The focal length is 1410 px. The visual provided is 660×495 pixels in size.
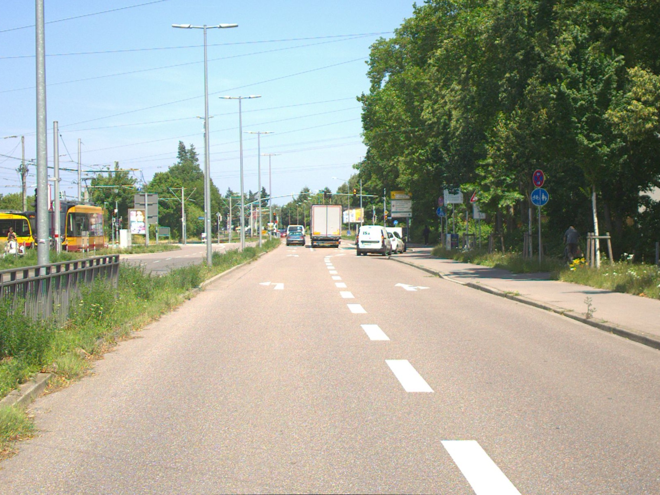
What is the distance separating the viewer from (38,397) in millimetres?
11849

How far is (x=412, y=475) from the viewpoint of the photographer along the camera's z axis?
29.0ft

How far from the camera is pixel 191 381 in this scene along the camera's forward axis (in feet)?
45.2

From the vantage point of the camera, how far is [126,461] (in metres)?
9.24

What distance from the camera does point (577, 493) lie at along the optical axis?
27.0 ft

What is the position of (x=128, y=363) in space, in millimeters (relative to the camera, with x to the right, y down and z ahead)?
(-2219, 1271, 15545)

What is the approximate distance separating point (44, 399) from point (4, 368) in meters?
0.87

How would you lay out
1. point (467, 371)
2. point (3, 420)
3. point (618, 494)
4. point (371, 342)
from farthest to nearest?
1. point (371, 342)
2. point (467, 371)
3. point (3, 420)
4. point (618, 494)

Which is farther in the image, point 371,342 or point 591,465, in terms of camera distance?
point 371,342

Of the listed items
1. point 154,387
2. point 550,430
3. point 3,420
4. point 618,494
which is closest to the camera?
point 618,494

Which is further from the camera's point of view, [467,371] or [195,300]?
[195,300]

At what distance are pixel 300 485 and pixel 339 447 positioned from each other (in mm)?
1501

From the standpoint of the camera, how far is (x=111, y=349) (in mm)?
16776

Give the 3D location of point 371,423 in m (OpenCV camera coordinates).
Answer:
(0.32, 1.35, 10.93)

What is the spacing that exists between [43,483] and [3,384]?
3431 mm

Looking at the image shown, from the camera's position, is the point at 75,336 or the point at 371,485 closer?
the point at 371,485

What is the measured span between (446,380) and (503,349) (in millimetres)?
3923

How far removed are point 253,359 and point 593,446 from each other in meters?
6.60

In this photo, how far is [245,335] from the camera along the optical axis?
19.7 meters

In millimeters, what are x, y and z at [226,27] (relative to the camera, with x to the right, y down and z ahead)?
(-3643, -7729, 49794)

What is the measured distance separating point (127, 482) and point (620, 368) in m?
8.30

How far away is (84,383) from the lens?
1356 centimetres

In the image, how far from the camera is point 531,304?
28.1m
